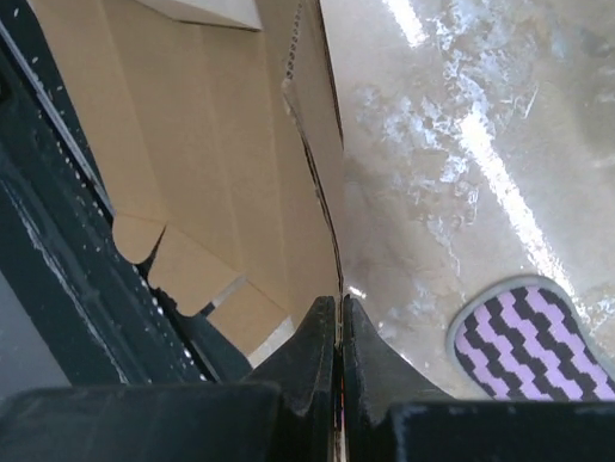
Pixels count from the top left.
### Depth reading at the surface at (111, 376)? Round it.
40 cm.

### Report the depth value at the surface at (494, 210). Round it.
32 cm.

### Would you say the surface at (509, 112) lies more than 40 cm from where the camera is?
No.

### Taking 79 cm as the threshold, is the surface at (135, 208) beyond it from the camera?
No.

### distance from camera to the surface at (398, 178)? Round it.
33 cm.

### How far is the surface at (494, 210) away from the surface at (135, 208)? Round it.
26 cm.

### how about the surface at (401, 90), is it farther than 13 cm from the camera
Yes.

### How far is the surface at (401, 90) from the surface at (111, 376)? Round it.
33 cm.

